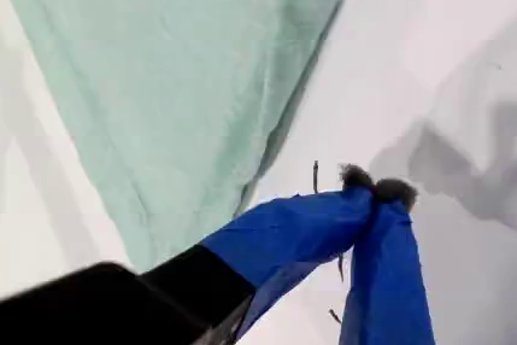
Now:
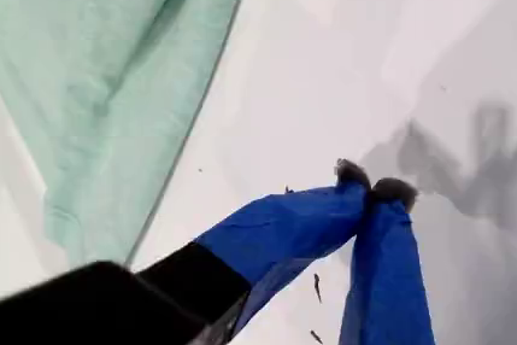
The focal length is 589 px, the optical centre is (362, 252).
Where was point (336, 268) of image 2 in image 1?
hidden
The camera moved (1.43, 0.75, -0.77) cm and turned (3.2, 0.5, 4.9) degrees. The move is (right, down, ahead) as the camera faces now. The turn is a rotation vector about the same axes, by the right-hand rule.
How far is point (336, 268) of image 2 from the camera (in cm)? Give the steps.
Match in image 1: hidden, so can't triangulate
Estimated depth ~ 22.6 cm
